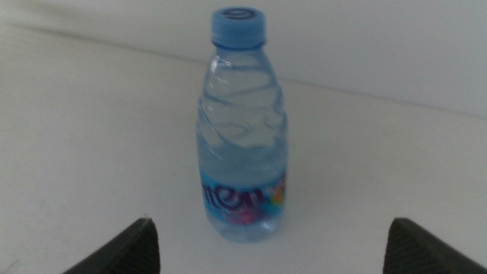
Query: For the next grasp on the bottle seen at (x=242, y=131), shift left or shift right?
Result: left
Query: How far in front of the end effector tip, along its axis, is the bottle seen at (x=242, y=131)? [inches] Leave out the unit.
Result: 5.0
